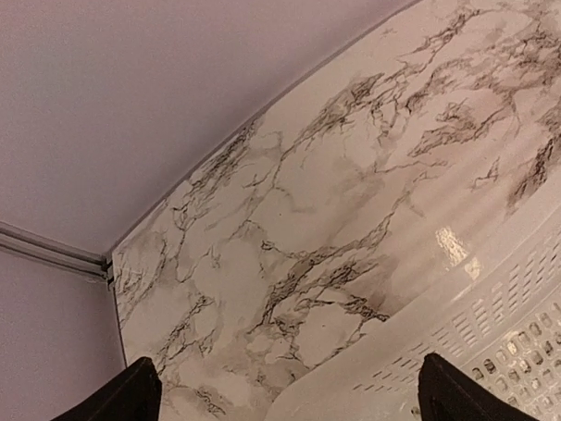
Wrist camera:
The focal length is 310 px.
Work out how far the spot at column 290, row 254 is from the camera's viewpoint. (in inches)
10.5 in
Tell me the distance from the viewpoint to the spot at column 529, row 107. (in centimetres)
19.1 cm
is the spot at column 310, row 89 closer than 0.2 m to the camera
No
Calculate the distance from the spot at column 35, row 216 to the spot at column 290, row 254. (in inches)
14.7 in
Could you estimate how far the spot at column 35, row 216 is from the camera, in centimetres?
35.6 cm
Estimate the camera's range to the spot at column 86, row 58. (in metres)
0.248 m
